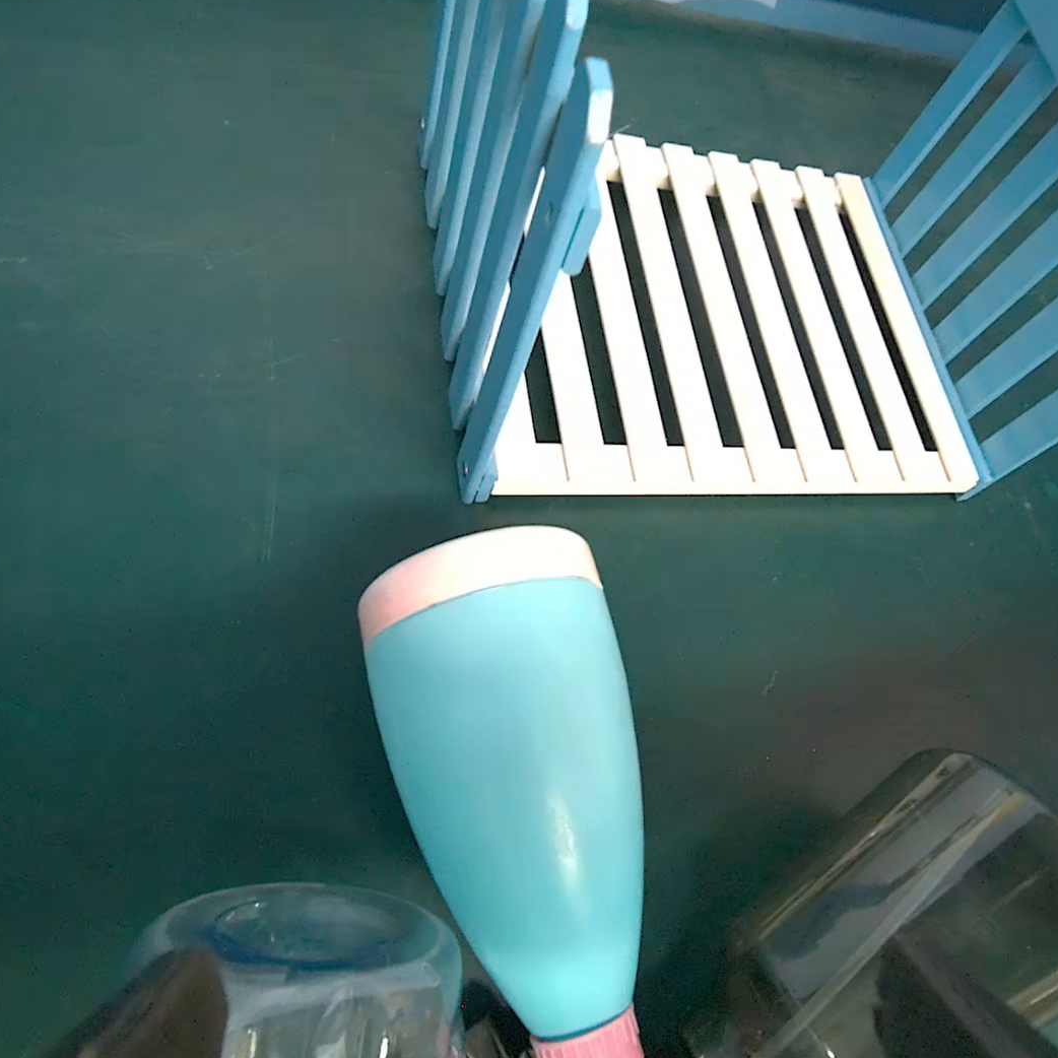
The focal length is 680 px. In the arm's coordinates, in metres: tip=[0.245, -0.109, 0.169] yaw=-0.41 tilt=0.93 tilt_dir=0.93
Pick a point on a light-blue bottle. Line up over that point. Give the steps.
Light-blue bottle: at (485, 622)
Spot straight below the gripper: (443, 922)
Error right in the picture: about 0.005 m
Error up in the picture: about 0.072 m
Picture right, in the arm's axes = (cos(yaw), sin(yaw)) = (cos(-0.41), sin(-0.41)) = (0.917, -0.399)
Picture up, in the arm's axes = (-sin(yaw), cos(yaw)) = (0.399, 0.917)
Move = error right * picture right + error up * picture up = 0.005 * (0.917, -0.399) + 0.072 * (0.399, 0.917) = (0.033, 0.064) m
New position = tip + move = (0.245, -0.109) + (0.033, 0.064) = (0.278, -0.045) m
Length of the move = sqrt(0.033^2 + 0.064^2) = 0.072 m
Lined up to begin with (within 0.02 m)? 0.072 >= 0.02, so no
